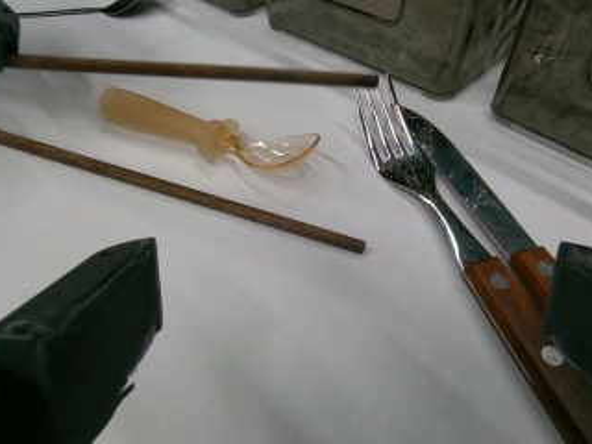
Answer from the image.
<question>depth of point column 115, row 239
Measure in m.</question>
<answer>The range from the camera to point column 115, row 239 is 0.167 metres.</answer>
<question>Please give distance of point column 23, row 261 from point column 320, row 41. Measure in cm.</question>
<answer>The estimated distance from point column 320, row 41 to point column 23, row 261 is 20.0 centimetres.</answer>
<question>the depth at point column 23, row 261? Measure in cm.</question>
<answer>The z-distance from the camera to point column 23, row 261 is 16.4 centimetres.</answer>
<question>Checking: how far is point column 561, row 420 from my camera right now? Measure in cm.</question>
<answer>Seen from the camera, point column 561, row 420 lies at a depth of 10.5 centimetres.</answer>
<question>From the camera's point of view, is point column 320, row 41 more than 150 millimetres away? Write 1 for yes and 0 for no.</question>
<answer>1</answer>
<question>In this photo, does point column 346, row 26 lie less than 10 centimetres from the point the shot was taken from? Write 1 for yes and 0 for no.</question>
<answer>0</answer>
